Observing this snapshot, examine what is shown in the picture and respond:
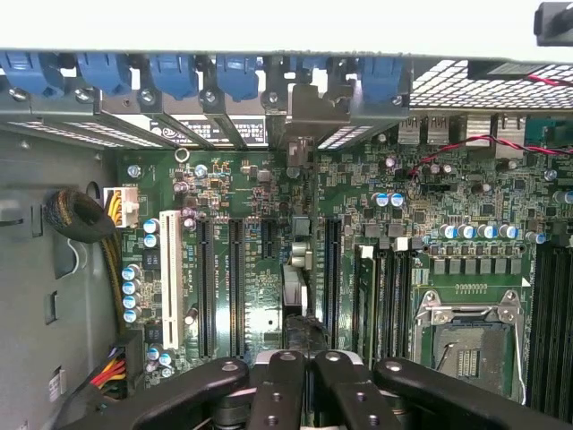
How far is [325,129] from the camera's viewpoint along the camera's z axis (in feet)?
0.426

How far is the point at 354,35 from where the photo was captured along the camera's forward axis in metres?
0.074

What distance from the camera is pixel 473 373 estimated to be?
0.239 metres

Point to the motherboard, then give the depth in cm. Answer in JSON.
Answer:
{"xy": [246, 179], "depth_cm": 22.4}

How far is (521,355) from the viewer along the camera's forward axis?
240 millimetres

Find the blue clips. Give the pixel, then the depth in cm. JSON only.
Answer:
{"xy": [170, 72], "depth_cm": 10.0}

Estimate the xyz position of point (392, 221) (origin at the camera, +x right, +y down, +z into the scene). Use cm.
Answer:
(7.0, 0.2, 23.0)

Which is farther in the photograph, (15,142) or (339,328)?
(339,328)

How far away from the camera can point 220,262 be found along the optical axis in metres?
0.227

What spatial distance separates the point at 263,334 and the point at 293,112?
16.3 centimetres

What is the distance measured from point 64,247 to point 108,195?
0.036 metres

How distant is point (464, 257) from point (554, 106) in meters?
0.101

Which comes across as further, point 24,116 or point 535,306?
point 535,306

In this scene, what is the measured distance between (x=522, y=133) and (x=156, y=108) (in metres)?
0.197

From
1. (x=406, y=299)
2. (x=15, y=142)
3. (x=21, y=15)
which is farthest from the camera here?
(x=406, y=299)

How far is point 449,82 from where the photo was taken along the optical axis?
5.72 inches

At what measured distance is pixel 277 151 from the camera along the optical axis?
0.732 ft

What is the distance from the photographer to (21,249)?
147 millimetres

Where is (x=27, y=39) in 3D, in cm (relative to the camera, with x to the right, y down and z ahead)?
(-5.3, -3.6, 7.1)

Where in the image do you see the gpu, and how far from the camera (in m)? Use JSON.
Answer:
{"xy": [297, 287], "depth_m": 0.161}
